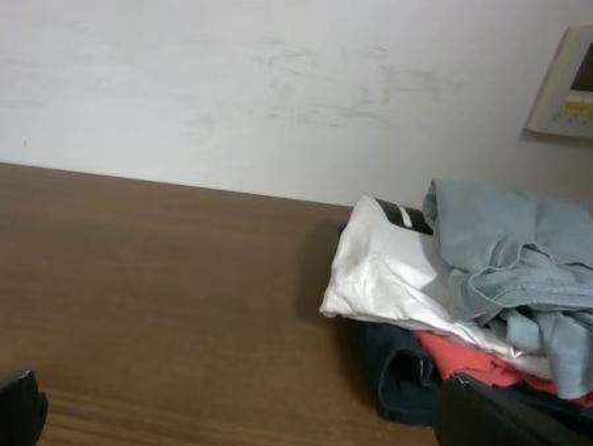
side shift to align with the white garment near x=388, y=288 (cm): right 11
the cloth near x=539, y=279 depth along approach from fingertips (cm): 17
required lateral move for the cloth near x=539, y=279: right
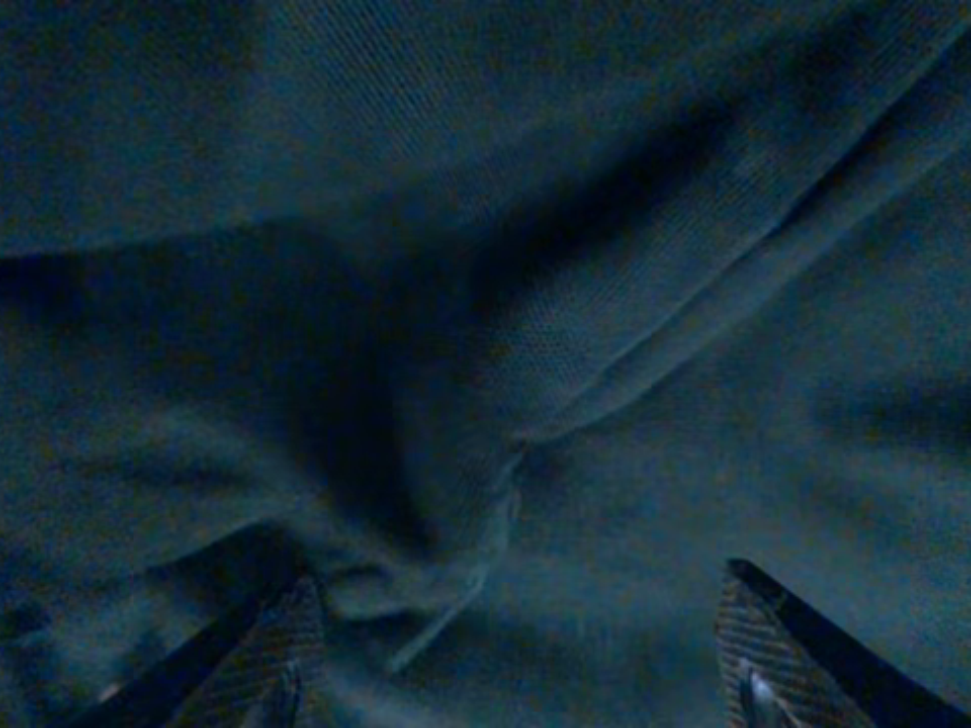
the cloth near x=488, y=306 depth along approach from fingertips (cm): 3
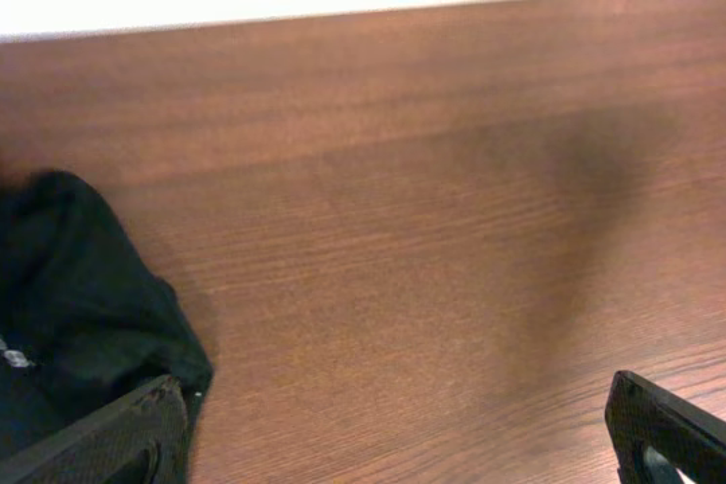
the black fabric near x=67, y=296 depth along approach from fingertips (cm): 16
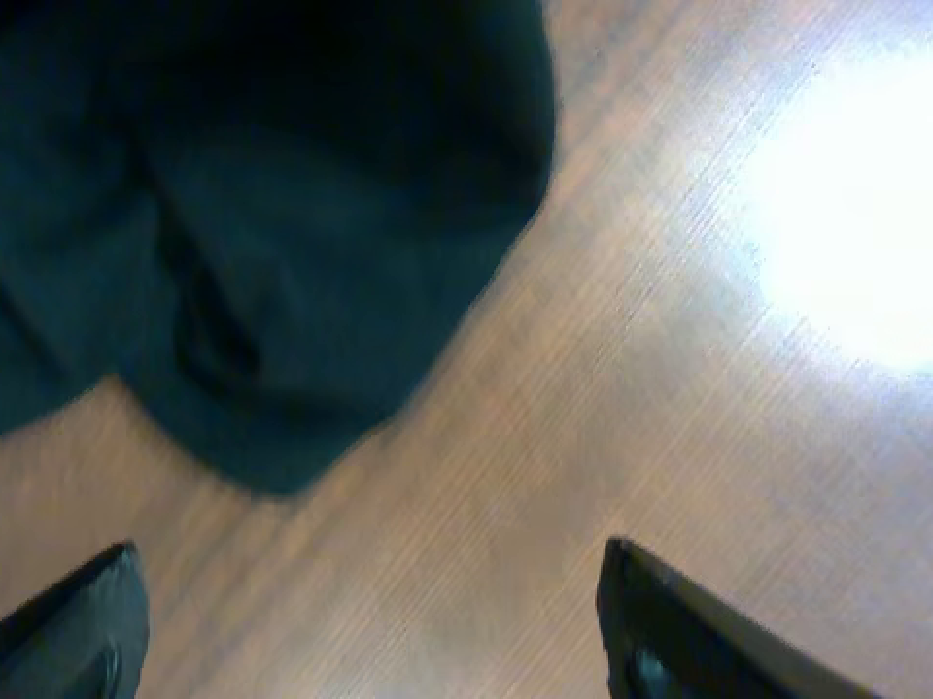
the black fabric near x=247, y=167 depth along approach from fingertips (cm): 11
